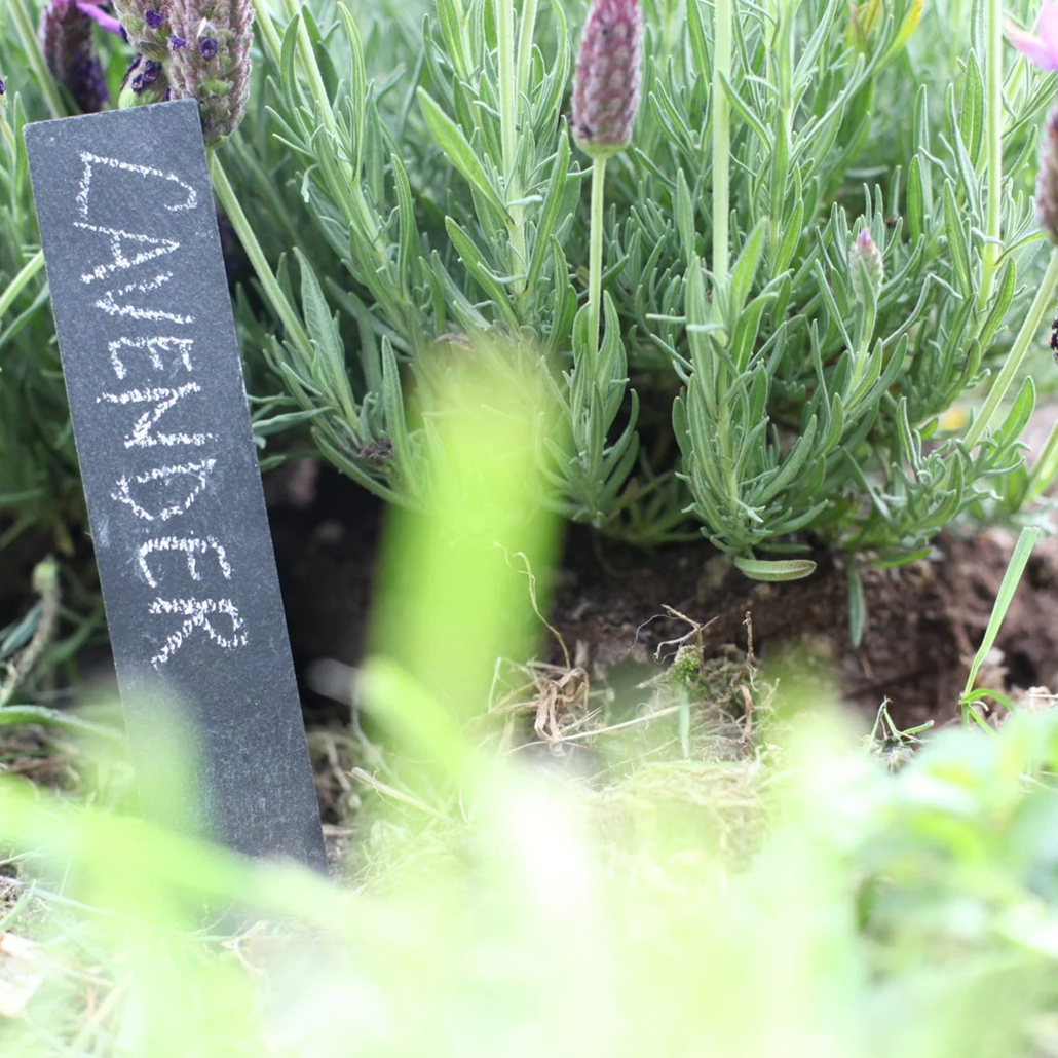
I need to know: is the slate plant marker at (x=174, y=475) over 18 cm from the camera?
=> Yes.
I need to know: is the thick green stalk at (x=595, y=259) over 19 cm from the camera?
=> Yes.
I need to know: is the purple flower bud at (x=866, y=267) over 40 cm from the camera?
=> No.
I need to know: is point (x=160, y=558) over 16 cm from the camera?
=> Yes.
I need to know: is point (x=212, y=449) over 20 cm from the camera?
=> Yes.
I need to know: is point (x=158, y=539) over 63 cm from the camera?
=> No.
